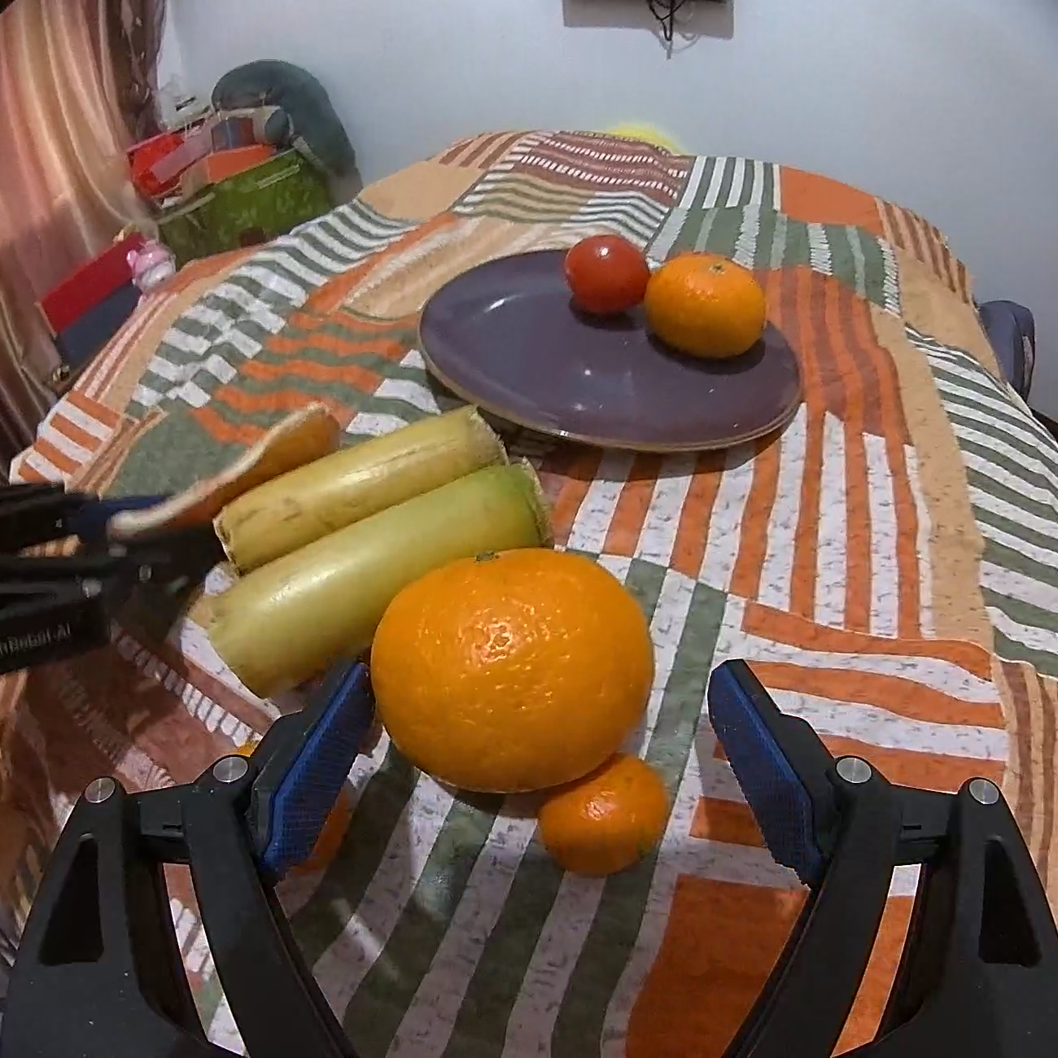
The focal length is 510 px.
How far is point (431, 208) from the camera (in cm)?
40.0
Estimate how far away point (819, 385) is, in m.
0.22
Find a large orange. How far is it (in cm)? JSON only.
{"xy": [513, 667], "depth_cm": 9.4}
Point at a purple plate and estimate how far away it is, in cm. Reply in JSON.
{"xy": [553, 382], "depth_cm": 22.4}
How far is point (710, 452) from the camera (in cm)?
19.5
